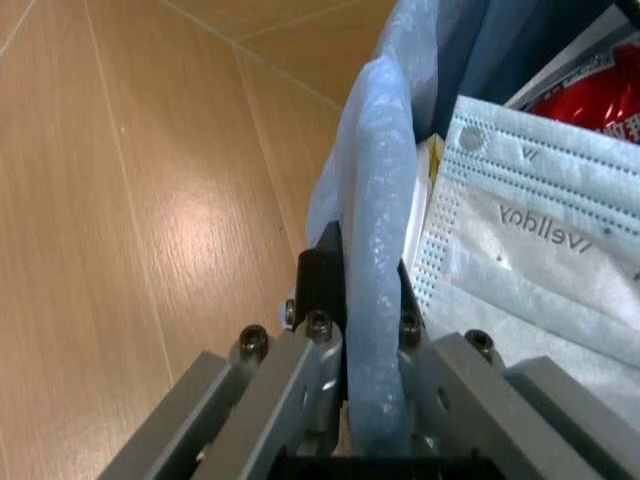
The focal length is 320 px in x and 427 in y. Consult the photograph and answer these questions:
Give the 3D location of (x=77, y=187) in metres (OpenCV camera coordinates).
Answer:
(-0.233, -0.040, 0.315)

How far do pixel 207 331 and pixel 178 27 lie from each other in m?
0.25

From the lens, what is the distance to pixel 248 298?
322mm

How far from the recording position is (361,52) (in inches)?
14.96

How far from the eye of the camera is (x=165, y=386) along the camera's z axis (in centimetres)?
30.1

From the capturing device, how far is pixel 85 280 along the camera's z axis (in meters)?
0.30

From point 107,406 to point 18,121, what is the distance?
0.737ft

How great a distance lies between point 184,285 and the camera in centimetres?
31.8

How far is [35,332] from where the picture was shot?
29.3 centimetres

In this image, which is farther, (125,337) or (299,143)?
(299,143)

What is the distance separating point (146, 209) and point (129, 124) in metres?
0.07

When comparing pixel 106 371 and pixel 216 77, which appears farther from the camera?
pixel 216 77

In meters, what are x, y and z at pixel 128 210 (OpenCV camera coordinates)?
(-0.185, -0.024, 0.319)

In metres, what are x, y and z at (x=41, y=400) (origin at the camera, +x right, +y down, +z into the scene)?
(-0.243, 0.105, 0.286)

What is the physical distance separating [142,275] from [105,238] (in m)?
0.04

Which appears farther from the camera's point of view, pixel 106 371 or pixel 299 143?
pixel 299 143

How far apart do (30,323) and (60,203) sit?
0.283 ft

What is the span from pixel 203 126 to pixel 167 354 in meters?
0.18

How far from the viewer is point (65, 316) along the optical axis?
0.30 metres

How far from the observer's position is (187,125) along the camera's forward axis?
1.112ft

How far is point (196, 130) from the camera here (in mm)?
340
